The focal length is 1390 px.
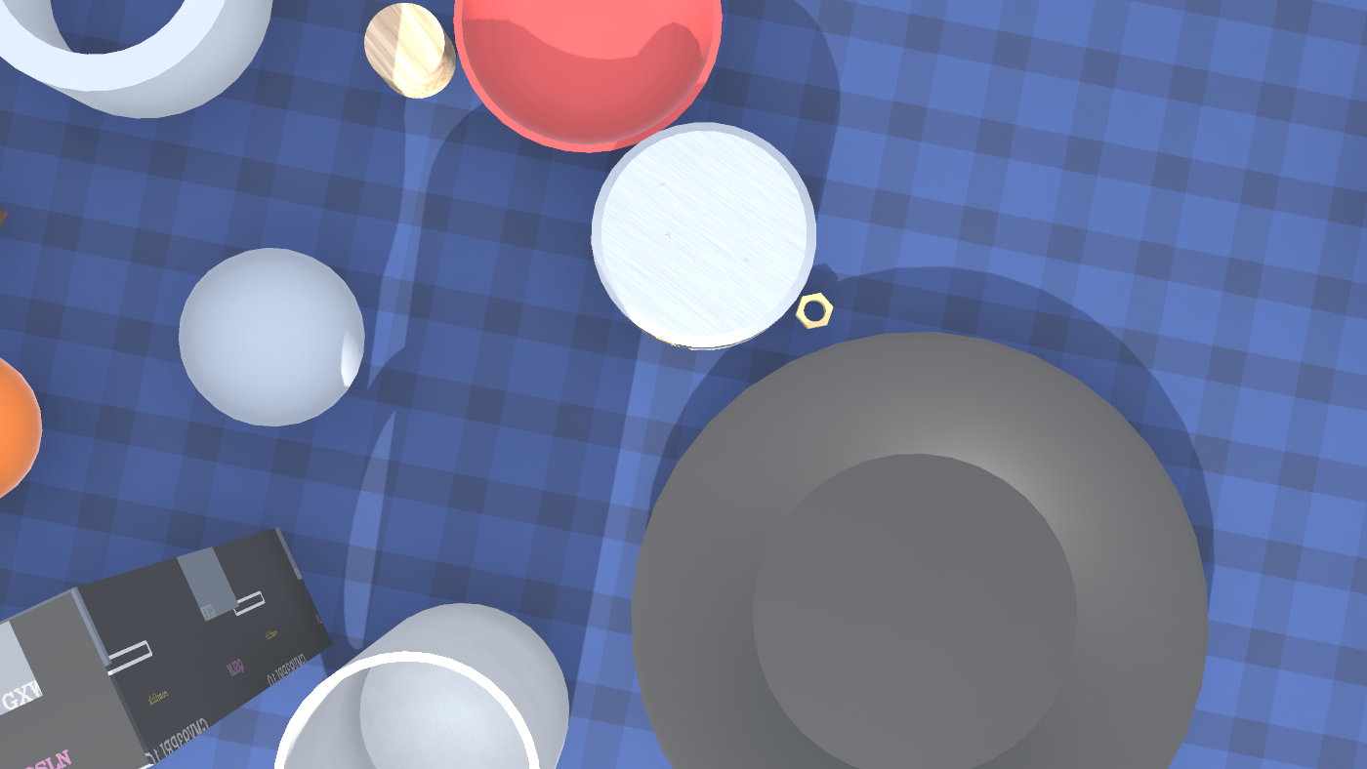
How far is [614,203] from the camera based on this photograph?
1.708 feet

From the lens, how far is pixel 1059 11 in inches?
21.93

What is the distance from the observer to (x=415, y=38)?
530 mm

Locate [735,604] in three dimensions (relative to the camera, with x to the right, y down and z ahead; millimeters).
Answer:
(21, 86, 547)

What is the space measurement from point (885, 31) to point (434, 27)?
0.177 m

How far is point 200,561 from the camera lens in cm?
45.9

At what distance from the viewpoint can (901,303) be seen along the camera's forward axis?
555 mm

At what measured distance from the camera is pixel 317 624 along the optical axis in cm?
54.6

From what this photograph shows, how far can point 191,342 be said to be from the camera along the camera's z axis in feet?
1.628

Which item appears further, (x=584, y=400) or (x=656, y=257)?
(x=584, y=400)

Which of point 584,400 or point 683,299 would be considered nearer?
point 683,299

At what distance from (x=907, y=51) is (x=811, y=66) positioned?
3.9 centimetres

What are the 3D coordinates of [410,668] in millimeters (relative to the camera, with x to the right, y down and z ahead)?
(-108, 112, 549)

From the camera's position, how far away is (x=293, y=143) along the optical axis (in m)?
0.556

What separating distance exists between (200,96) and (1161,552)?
0.416 meters

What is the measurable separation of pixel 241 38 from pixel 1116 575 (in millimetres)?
398
